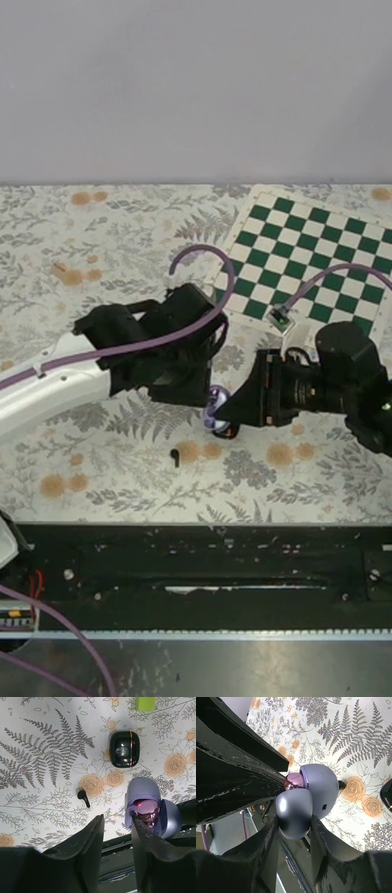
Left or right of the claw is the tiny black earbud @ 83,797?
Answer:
left
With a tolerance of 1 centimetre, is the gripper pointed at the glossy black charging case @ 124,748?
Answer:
no
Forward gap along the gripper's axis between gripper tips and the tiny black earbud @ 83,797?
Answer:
9.3 centimetres
